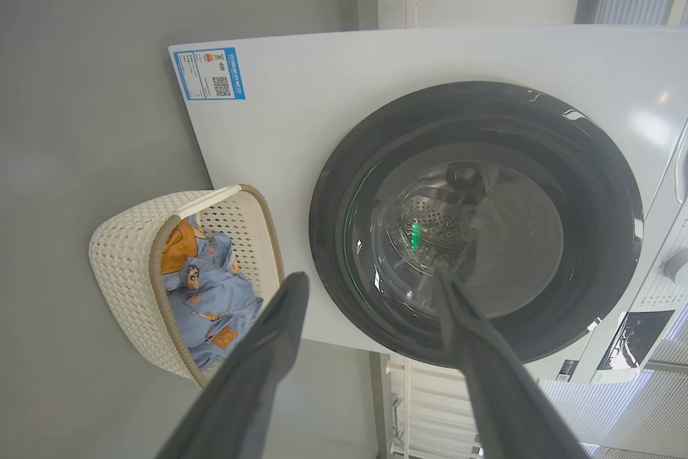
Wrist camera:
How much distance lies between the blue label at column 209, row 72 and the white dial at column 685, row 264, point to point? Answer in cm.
roughly 69.3 centimeters
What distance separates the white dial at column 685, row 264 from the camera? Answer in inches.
Around 15.9 inches.
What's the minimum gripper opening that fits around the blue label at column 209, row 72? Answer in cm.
Maybe 6.7 centimeters.
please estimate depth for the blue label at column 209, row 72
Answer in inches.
Maybe 17.4 inches.
